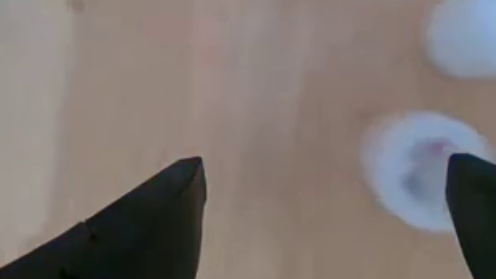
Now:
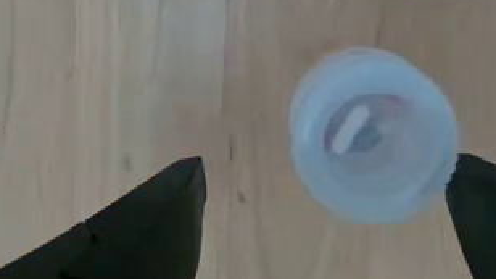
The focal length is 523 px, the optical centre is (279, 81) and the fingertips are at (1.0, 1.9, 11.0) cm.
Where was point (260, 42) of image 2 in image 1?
[331, 104]
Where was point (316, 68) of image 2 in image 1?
[374, 127]
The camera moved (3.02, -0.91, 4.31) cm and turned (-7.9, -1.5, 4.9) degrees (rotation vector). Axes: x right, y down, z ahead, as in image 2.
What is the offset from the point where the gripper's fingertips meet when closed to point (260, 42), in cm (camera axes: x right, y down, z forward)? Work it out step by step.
Same point in image 1: (331, 104)
Lens distortion: small
Corrected for the turn = (331, 104) rotated by (7.9, 1.5, -4.9) degrees = (344, 27)
Disparity in x = 344 - 260 = 84 px
Pixels from centre = 344 - 279 = 65 px
Depth = (focal length × move right - pixels from centre × move ahead) / disparity = (523 × 3.02 - 65 × 4.31) / 84 = (1579.46 - 280.15) / 84 = 1299.31 / 84 = 15.5 cm
Right of the camera = (x - centre x) × depth / focal length = (260 - 279) × 15.5 / 523 = -0.6 cm
Down from the camera = (y - centre y) × depth / focal length = (42 - 81) × 15.5 / 523 = -1.2 cm
Offset = (right, down, depth) - fingertips = (-0.6, -1.2, 15.5) - (1.0, 1.9, 11.0) = (-1.6, -3.1, 4.5) cm
Would closing now pinch that exact spot? no
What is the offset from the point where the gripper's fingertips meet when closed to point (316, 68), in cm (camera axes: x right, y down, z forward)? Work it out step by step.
Same point in image 1: (374, 127)
Lens distortion: small
Corrected for the turn = (374, 127) rotated by (7.9, 1.5, -4.9) degrees = (389, 46)
Disparity in x = 389 - 316 = 73 px
Pixels from centre = 389 - 279 = 110 px
Depth = (focal length × move right - pixels from centre × move ahead) / disparity = (523 × 3.02 - 110 × 4.31) / 73 = (1579.46 - 474.1) / 73 = 1105.36 / 73 = 15.1 cm
Right of the camera = (x - centre x) × depth / focal length = (316 - 279) × 15.1 / 523 = 1.1 cm
Down from the camera = (y - centre y) × depth / focal length = (68 - 81) × 15.1 / 523 = -0.4 cm
Offset = (right, down, depth) - fingertips = (1.1, -0.4, 15.1) - (1.0, 1.9, 11.0) = (0.1, -2.3, 4.1) cm
Would closing now pinch that exact spot? no
